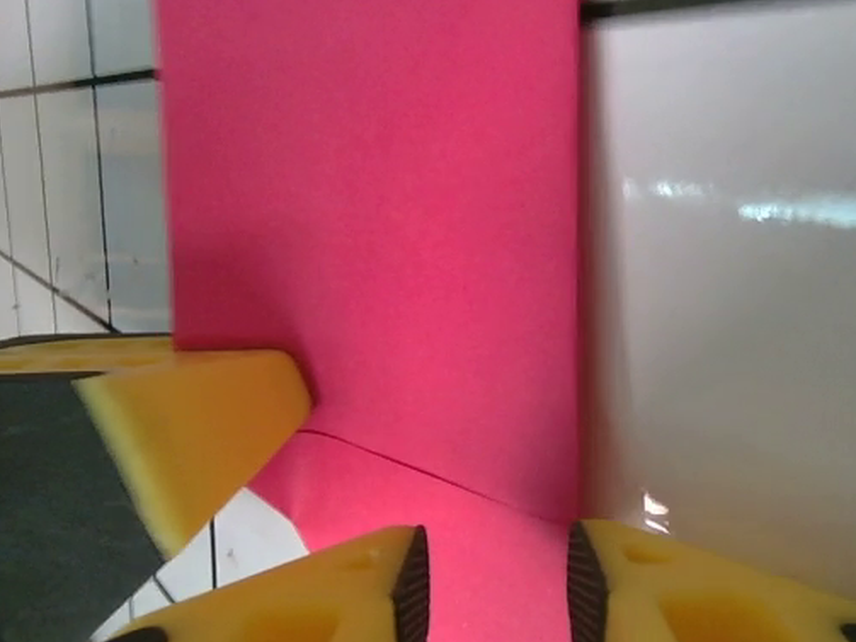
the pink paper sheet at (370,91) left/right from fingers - 2.3 centimetres to the left.
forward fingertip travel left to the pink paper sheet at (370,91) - 6.1 centimetres.
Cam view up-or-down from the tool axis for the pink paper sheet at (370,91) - Up.
